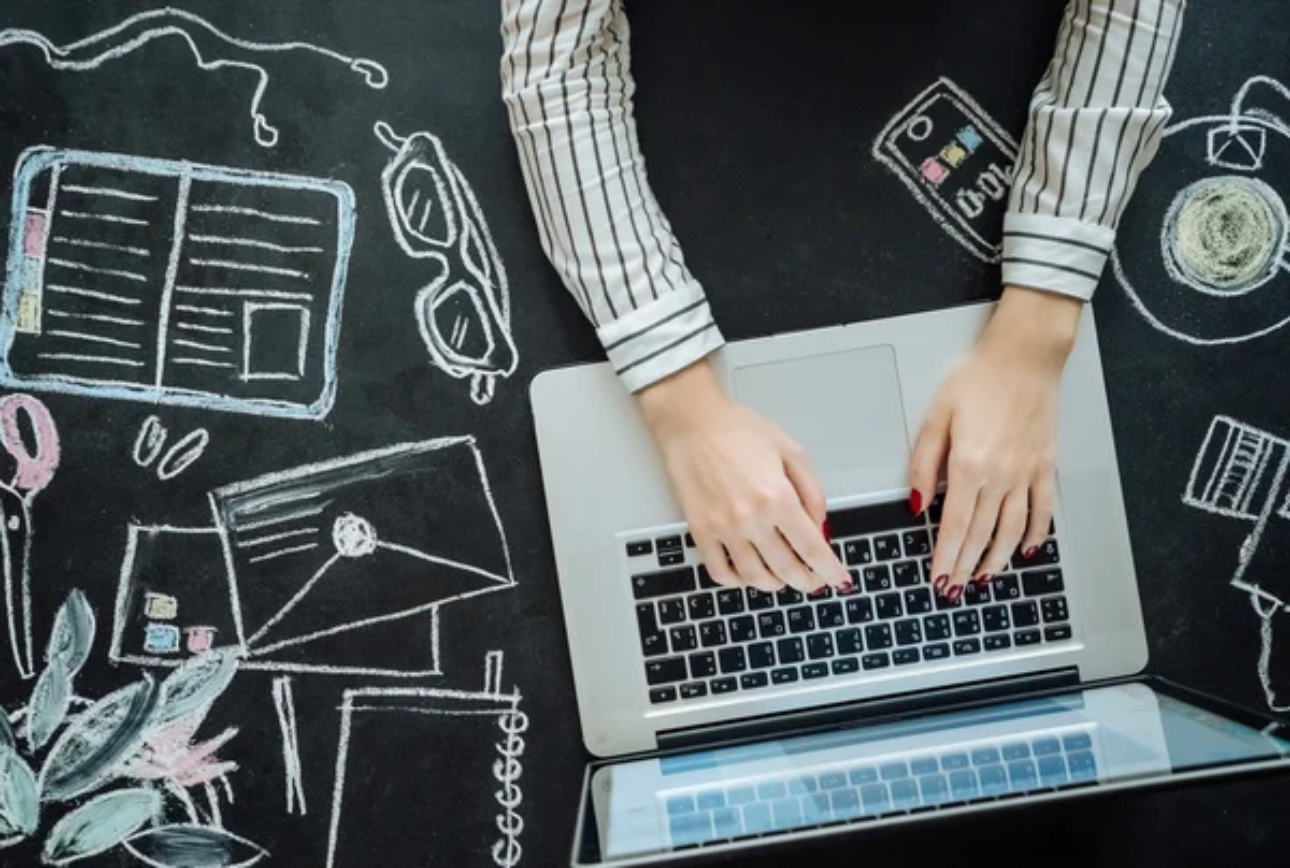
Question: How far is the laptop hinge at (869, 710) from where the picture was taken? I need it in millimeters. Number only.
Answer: 1180

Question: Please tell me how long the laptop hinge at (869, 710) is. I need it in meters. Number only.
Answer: 0.27

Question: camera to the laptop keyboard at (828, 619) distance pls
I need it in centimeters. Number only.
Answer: 118

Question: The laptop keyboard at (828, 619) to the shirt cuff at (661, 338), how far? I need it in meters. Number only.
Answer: 0.21

